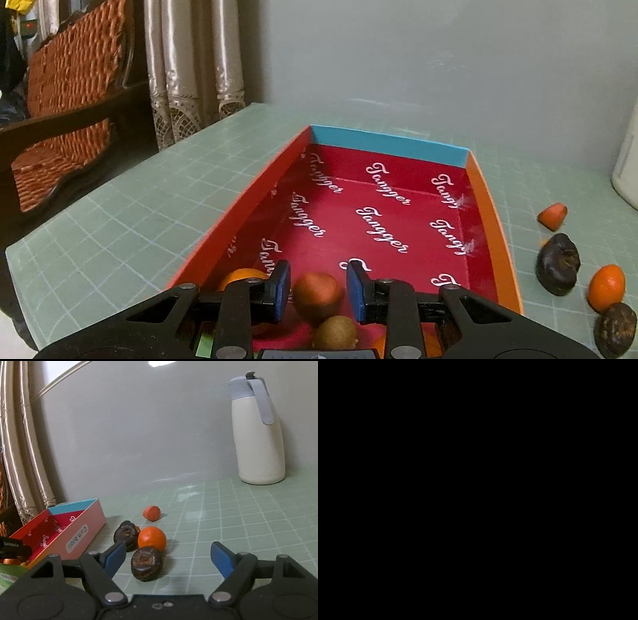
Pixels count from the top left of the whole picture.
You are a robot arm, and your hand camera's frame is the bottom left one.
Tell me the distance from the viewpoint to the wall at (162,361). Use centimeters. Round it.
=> 47 centimeters.
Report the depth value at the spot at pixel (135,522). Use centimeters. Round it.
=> 36 centimeters.
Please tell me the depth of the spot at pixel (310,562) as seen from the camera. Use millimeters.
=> 136 millimeters.
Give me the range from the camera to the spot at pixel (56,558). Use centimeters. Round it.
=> Estimated at 8 centimeters.
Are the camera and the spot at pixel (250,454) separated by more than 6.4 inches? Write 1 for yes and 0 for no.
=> 1
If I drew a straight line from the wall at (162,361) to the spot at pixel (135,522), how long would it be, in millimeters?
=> It's about 494 millimeters.
